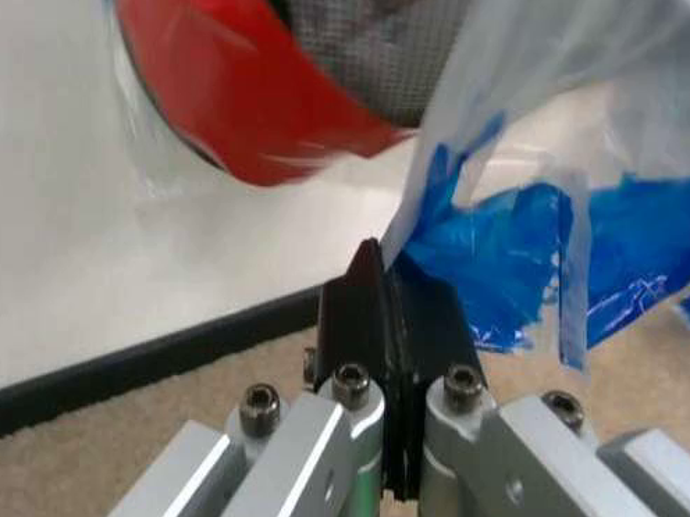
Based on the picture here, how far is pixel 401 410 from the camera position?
0.097 metres

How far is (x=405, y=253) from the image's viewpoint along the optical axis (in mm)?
132

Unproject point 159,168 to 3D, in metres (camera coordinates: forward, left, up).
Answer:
(0.421, 0.174, 0.063)

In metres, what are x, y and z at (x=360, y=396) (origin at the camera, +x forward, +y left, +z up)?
(0.088, -0.003, -0.020)

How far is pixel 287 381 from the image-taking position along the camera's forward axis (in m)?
0.545

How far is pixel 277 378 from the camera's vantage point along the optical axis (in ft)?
1.786

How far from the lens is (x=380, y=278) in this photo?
12.2cm

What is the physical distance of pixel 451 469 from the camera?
0.086 metres

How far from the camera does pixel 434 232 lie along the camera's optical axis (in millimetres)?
130

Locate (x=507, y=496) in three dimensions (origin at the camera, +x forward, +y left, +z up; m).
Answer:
(0.075, -0.027, -0.030)

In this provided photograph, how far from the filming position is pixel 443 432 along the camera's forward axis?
85 mm

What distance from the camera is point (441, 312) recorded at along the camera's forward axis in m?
0.112

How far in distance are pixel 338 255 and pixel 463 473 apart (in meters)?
0.494
